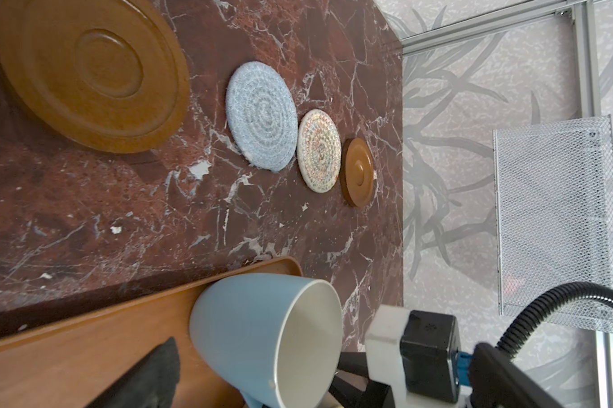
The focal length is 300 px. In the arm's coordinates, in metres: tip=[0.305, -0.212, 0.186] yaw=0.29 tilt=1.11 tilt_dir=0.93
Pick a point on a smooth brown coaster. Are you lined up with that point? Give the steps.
Smooth brown coaster: at (92, 60)
Spot straight below the gripper: (75, 294)
Gap right in the image ≈ -0.002 m
Gap up in the image ≈ 0.136 m
Image right, in the arm's axes = (cos(yaw), sin(yaw)) = (cos(0.29), sin(0.29)) = (0.958, 0.286)
Image up, in the arm's axes = (-sin(yaw), cos(yaw)) = (-0.286, 0.958)
Move = gap right * image right + gap up * image up = -0.002 * (0.958, 0.286) + 0.136 * (-0.286, 0.958) = (-0.041, 0.130) m
Goal = tip + move = (0.305, -0.212) + (-0.041, 0.130) = (0.264, -0.082) m
Length of the move = sqrt((-0.041)^2 + 0.130^2) = 0.136 m
Lined up (within 0.02 m)? 0.136 >= 0.02, so no
